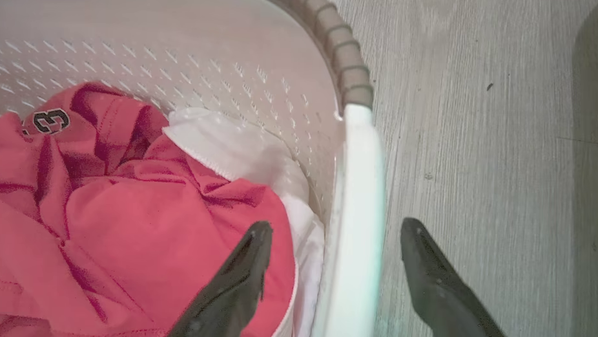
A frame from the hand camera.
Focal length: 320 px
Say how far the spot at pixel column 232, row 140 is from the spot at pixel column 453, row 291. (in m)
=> 0.159 m or so.
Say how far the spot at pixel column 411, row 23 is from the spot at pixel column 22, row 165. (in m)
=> 0.306 m or so.
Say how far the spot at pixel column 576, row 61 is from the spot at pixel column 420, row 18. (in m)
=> 0.136 m or so.
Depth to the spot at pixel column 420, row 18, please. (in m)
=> 0.284 m from the camera.
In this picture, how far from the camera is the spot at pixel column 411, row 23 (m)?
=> The camera is 0.284 m from the spot at pixel column 411, row 23.
